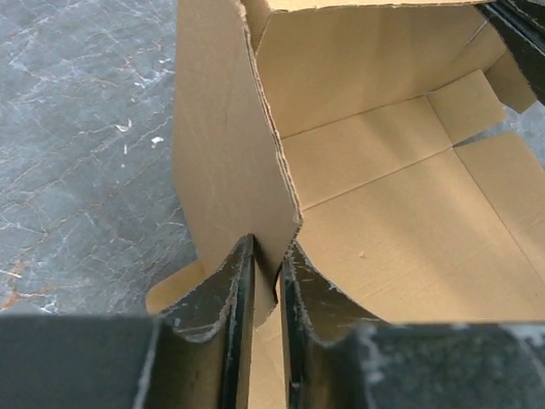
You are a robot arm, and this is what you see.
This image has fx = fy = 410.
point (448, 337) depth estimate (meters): 0.034
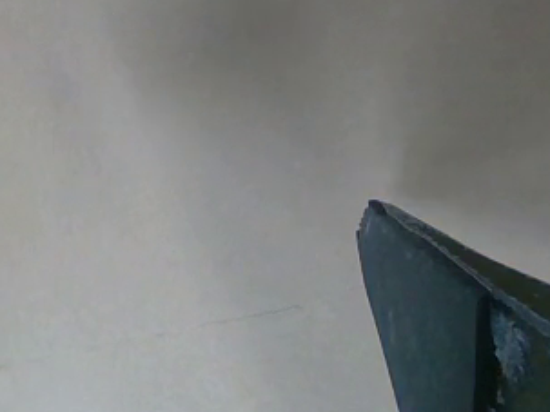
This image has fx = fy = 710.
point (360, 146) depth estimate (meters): 0.169
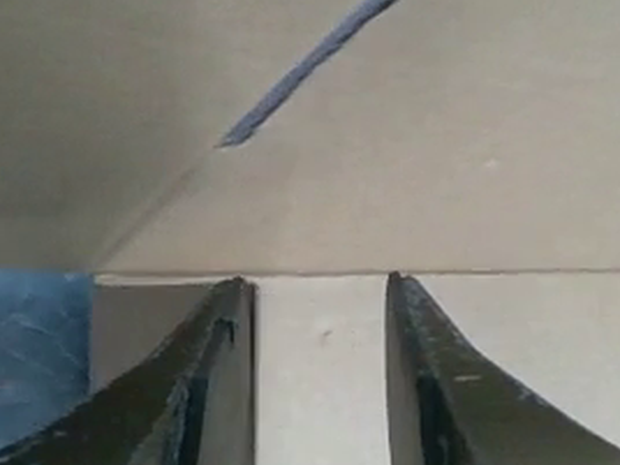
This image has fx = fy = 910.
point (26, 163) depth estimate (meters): 0.153
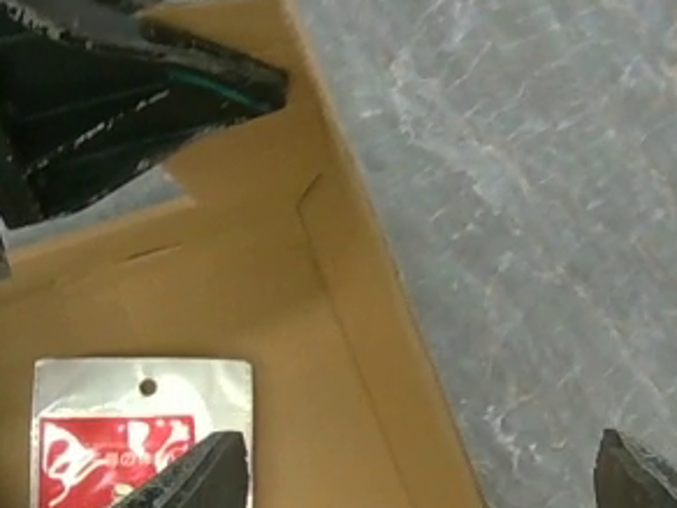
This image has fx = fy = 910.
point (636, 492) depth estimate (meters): 0.118
